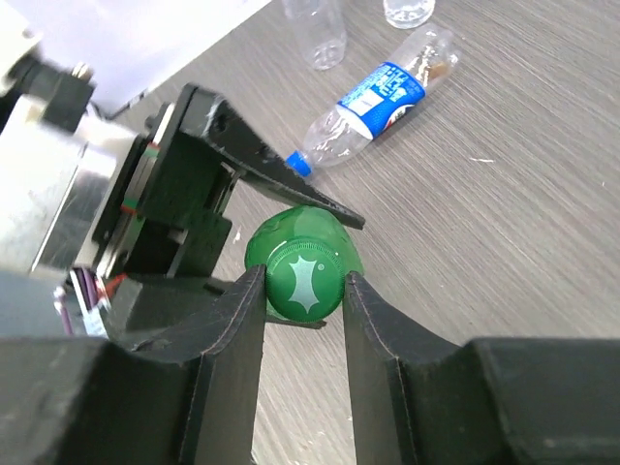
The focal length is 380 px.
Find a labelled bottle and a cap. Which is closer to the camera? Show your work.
Labelled bottle: pixel (315, 19), depth ≈ 44.2 cm
Cap: pixel (304, 271), depth ≈ 13.5 cm
Comparison: 13.5 < 44.2
Answer: cap
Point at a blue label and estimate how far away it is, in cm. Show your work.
Location: (382, 99)
Opposite edges: (359, 118), (410, 74)
Size in the image = √((410 - 359)² + (118 - 74)²) = 67 px
True size ≈ 7.5 cm
Distance from the camera = focal length · true size / size in the image = 380 · 7.5 / 67 = 42.5 cm
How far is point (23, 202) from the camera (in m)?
0.100
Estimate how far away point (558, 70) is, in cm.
41.9
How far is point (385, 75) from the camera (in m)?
0.429
